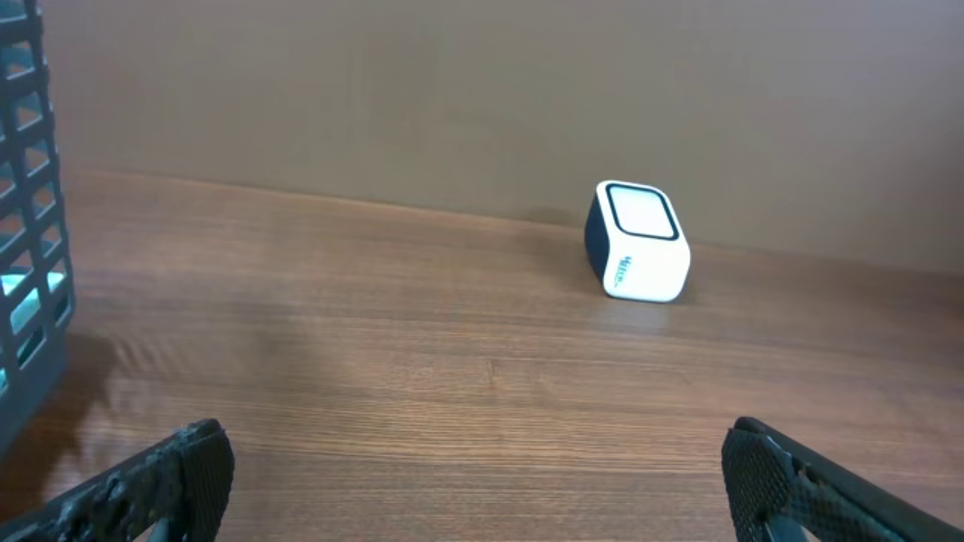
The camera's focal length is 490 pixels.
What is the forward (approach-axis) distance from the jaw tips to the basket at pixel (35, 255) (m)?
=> Close to 0.155 m.
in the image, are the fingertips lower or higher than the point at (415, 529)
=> The fingertips are higher in the image.
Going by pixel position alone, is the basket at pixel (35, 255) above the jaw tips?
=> Yes.
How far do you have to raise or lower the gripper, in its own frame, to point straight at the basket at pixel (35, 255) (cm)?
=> You'd move 2.9 cm down.
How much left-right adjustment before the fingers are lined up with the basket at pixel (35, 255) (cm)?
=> About 22.9 cm to the left.
